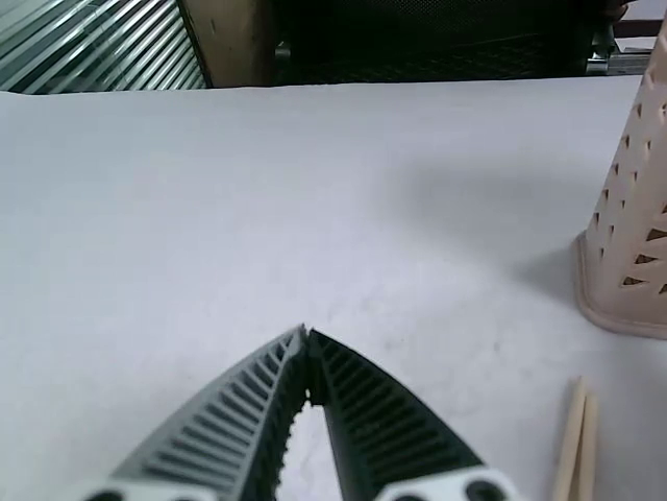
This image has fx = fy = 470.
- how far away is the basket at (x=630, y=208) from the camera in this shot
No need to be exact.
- 21 cm
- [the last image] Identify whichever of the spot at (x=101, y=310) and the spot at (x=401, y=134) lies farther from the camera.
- the spot at (x=401, y=134)
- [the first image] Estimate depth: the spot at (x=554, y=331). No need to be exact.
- 25 cm
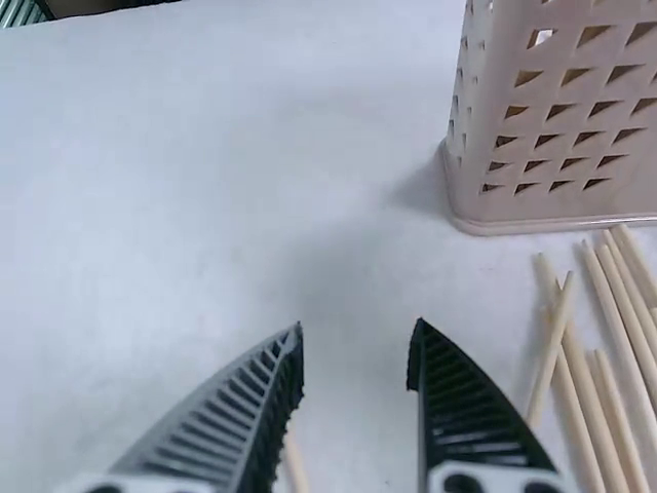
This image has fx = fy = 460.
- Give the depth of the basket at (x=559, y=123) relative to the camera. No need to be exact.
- 19 cm
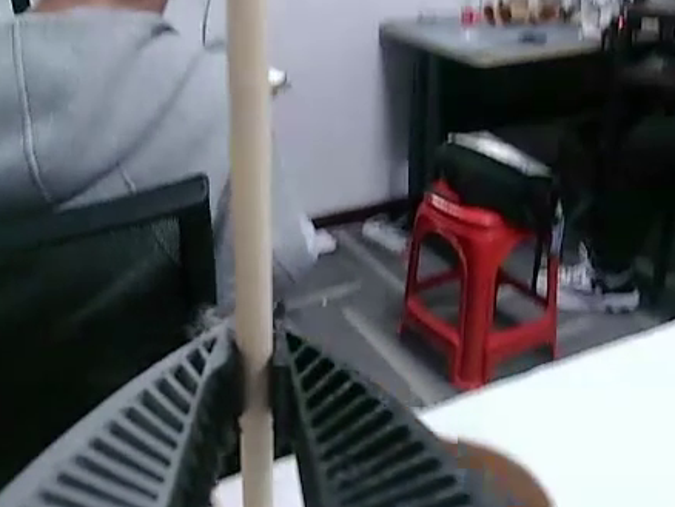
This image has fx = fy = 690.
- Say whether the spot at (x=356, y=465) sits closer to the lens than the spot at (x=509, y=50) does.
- yes
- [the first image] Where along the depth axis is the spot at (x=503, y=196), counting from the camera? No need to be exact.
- 33 cm
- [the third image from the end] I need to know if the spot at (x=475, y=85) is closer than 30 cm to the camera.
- no
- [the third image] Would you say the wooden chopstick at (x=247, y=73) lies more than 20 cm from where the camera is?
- no
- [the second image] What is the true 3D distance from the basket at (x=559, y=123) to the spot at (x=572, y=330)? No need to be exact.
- 9 cm
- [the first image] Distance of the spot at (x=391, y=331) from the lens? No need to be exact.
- 27 cm
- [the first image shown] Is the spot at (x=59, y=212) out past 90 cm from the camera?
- no
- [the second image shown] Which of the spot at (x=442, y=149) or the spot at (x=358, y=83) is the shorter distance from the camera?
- the spot at (x=442, y=149)
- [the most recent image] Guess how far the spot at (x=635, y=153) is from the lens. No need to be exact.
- 213 cm
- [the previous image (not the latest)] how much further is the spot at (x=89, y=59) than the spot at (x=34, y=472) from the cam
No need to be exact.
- 17 cm
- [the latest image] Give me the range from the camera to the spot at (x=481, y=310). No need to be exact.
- 186 cm
